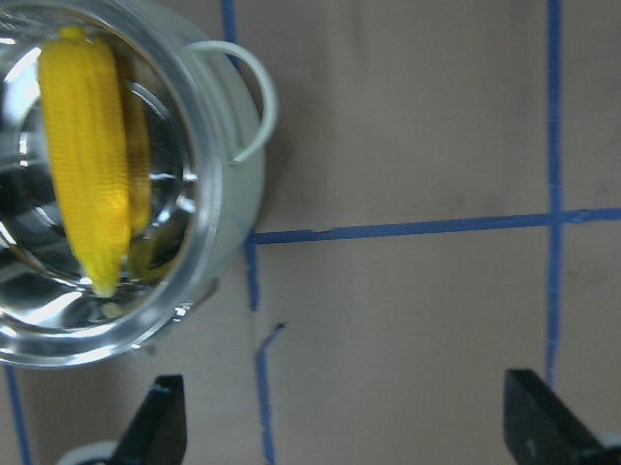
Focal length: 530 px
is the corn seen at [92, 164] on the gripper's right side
no
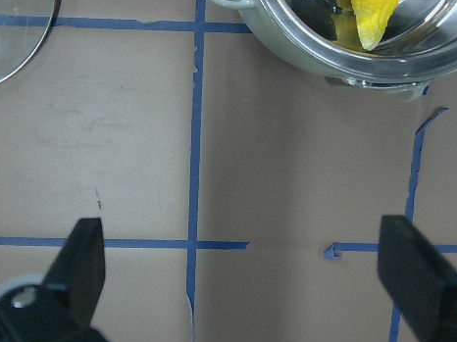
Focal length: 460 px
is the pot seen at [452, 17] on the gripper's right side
yes
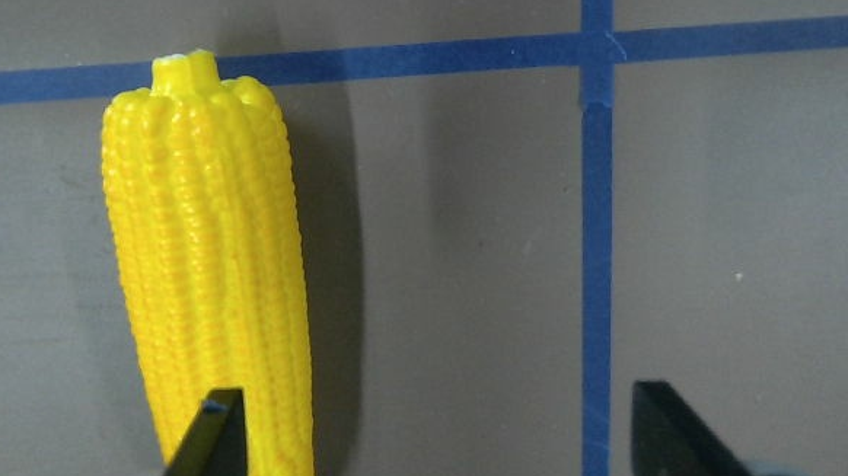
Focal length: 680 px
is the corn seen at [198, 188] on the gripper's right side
no
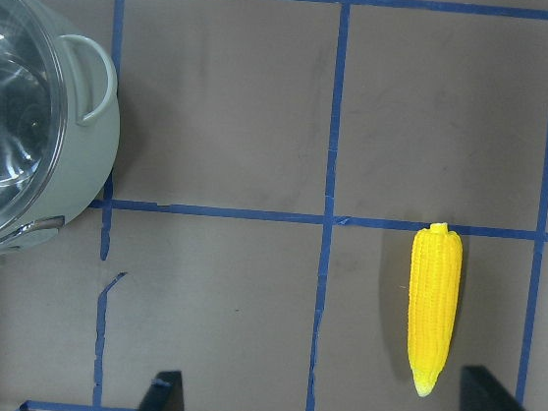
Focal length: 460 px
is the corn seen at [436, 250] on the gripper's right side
yes
